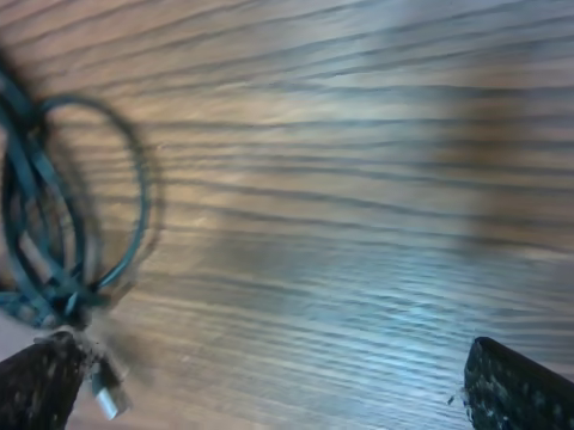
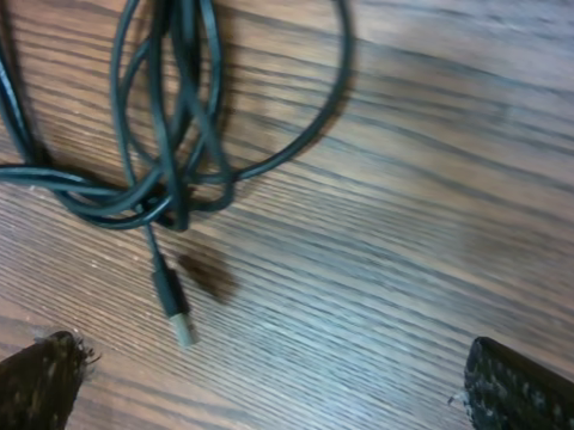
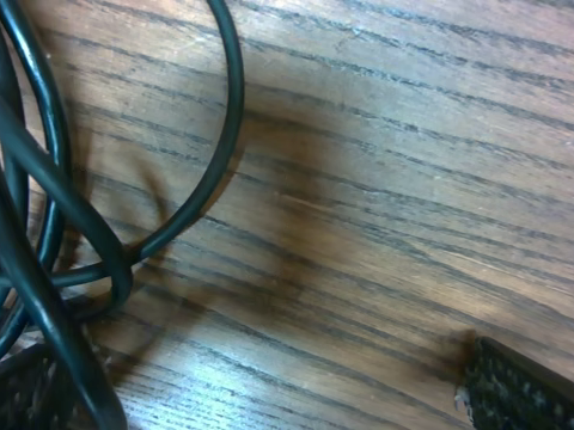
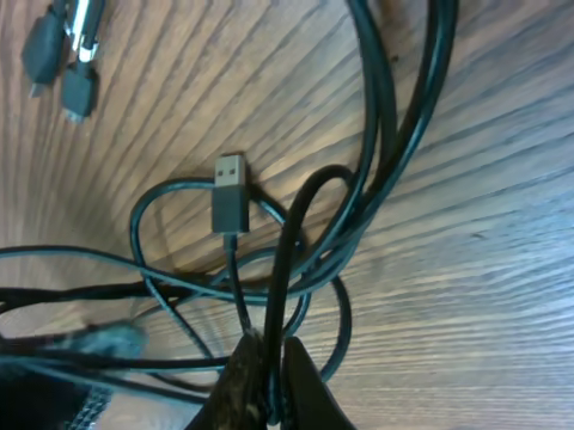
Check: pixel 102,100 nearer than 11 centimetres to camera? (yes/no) no
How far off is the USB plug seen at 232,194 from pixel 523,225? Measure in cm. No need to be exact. 10 centimetres
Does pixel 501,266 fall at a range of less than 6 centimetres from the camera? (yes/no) no
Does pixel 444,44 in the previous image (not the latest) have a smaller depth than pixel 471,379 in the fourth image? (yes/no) yes
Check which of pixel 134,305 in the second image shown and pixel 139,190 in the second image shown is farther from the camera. pixel 134,305 in the second image shown
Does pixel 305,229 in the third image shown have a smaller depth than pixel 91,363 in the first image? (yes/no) yes
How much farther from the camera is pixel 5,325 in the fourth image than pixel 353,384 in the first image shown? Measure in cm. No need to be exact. 38 centimetres
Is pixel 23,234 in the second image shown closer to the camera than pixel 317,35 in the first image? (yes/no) no
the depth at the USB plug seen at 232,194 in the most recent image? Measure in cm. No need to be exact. 15 centimetres
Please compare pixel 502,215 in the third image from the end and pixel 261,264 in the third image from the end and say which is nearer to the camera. pixel 502,215 in the third image from the end
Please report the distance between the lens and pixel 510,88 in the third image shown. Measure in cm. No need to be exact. 9 centimetres
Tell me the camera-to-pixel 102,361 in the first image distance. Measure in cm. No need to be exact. 20 centimetres
